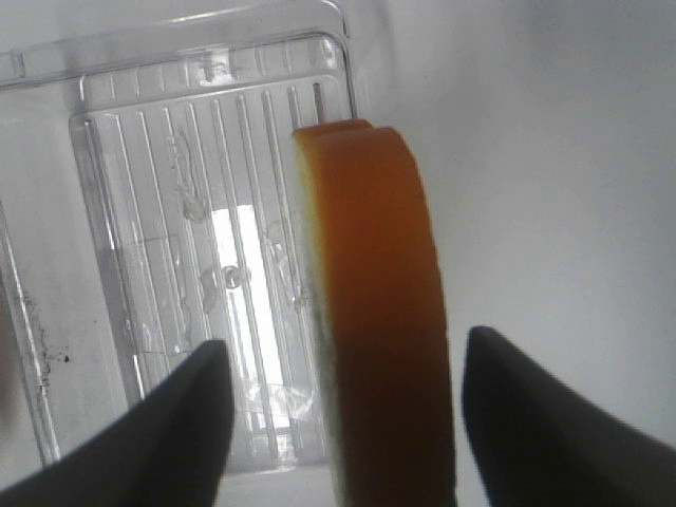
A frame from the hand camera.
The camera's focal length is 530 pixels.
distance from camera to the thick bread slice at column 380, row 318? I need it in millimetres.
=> 87 millimetres.
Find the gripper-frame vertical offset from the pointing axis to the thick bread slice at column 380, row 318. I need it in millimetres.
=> 28 millimetres up.
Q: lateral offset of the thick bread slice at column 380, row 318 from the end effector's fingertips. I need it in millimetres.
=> 6 millimetres to the right.
